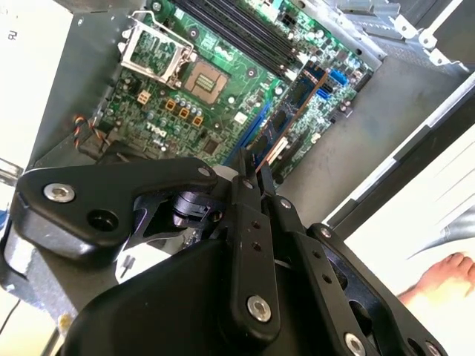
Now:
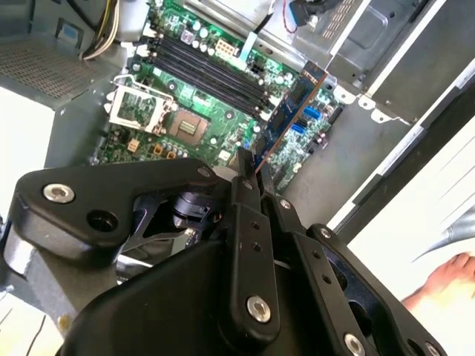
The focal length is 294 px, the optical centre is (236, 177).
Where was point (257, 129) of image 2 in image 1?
[279, 91]
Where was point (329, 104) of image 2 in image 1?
[358, 69]
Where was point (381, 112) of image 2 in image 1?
[441, 53]
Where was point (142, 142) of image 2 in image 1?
[154, 96]
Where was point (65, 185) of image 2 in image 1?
on the gripper
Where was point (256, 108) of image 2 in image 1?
[281, 66]
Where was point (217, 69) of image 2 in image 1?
[245, 17]
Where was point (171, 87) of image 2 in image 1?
[193, 33]
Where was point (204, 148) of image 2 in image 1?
[220, 108]
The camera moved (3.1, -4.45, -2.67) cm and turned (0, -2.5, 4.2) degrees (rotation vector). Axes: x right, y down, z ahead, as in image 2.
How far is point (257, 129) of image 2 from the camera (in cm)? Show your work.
Match in image 1: (279, 91)
Lens distortion: small
With the camera's turn undone = (279, 91) rotated by (0, 2.5, -4.2) degrees = (286, 87)
Disparity in y = 87 − 129 = -42 px
Pixels from centre = 87 − 177 = -90 px
Depth = (focal length × move down − pixels from centre × move ahead) ÷ disparity = (294 × (-4.45) − (-90) × (-2.67)) ÷ (-42) = (-1308.3 − 240.3) ÷ (-42) = -1548.6 ÷ (-42) = 36.9 cm
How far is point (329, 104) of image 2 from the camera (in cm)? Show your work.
Match in image 1: (358, 69)
Lens distortion: small
With the camera's turn undone = (358, 69) rotated by (0, 2.5, -4.2) degrees = (365, 58)
Disparity in y = 58 − 104 = -46 px
Pixels from centre = 58 − 177 = -119 px
Depth = (focal length × move down − pixels from centre × move ahead) ÷ disparity = (294 × (-4.45) − (-119) × (-2.67)) ÷ (-46) = (-1308.3 − 317.73) ÷ (-46) = -1626.03 ÷ (-46) = 35.3 cm
